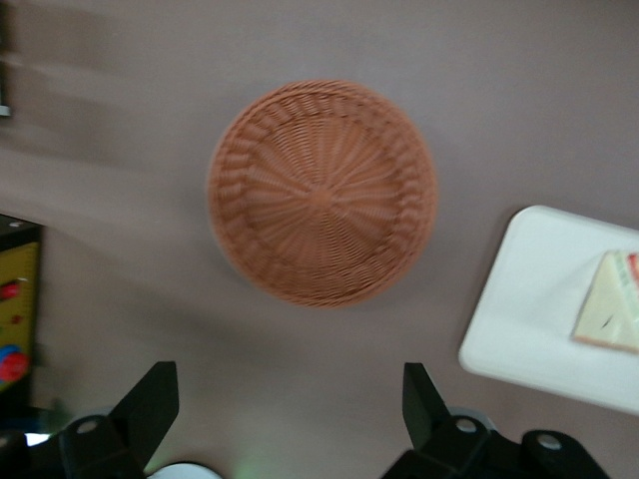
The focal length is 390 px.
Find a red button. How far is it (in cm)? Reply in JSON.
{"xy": [16, 369], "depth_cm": 57.4}
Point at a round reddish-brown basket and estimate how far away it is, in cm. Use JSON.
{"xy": [322, 185], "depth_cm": 53.7}
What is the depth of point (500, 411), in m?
0.623
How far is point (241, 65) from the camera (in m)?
0.514
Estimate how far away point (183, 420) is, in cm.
66.0
